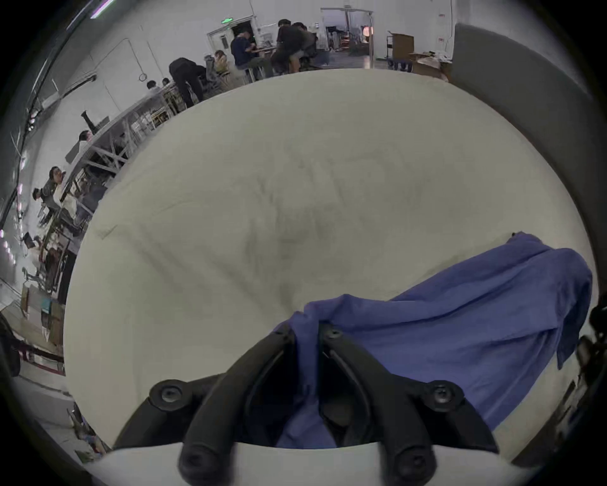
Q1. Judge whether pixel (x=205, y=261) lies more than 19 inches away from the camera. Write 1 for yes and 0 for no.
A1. 0

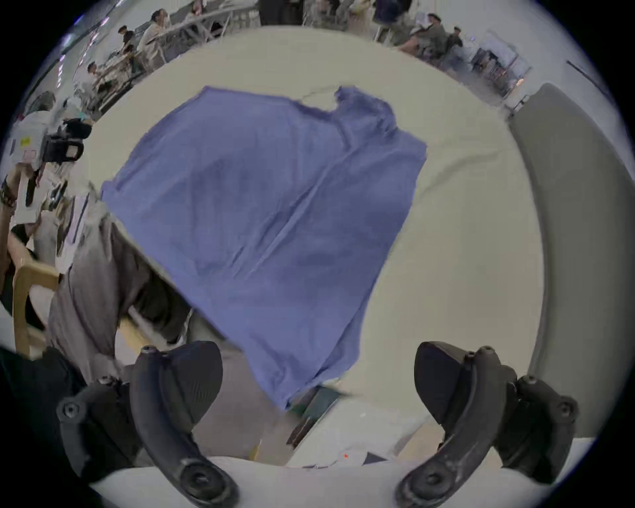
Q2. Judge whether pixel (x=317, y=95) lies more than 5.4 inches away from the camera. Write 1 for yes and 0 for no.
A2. 1

